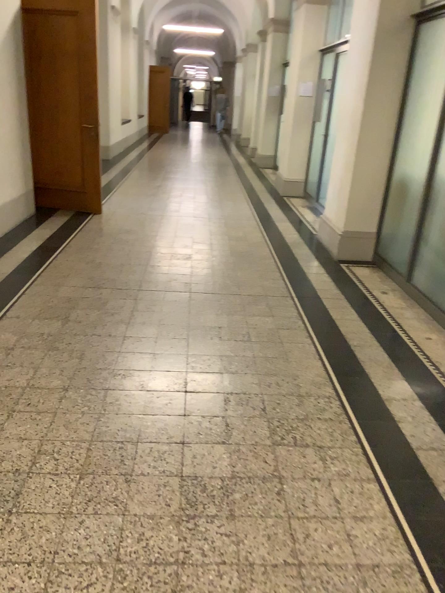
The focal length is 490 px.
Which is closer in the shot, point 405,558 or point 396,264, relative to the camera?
point 405,558

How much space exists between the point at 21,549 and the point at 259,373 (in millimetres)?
1500

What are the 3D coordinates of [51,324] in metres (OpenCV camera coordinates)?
(-1.11, 0.19, 3.17)

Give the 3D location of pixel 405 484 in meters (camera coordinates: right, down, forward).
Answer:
(0.75, 0.78, 2.03)

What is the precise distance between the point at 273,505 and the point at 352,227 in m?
3.50

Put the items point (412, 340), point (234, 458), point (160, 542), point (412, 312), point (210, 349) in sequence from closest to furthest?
point (160, 542) → point (234, 458) → point (210, 349) → point (412, 340) → point (412, 312)

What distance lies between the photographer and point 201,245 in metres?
4.97

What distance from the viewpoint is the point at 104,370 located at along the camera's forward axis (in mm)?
2693

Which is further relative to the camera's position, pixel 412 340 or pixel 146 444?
pixel 412 340

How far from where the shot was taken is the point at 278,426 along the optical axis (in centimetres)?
234

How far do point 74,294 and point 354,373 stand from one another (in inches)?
81.6

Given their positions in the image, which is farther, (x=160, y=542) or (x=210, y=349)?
(x=210, y=349)

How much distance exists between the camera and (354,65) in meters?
4.60

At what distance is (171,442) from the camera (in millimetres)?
2180

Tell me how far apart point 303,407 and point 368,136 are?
120 inches

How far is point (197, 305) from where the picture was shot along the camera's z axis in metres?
3.59

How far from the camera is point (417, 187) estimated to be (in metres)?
4.01

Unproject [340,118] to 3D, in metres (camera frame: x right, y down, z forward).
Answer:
(1.17, -1.77, 4.93)

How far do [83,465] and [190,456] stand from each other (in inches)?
17.3

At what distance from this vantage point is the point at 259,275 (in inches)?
169

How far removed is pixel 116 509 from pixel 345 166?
3925mm

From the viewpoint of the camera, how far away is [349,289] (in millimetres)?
4133

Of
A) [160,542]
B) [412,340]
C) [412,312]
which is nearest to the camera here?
[160,542]
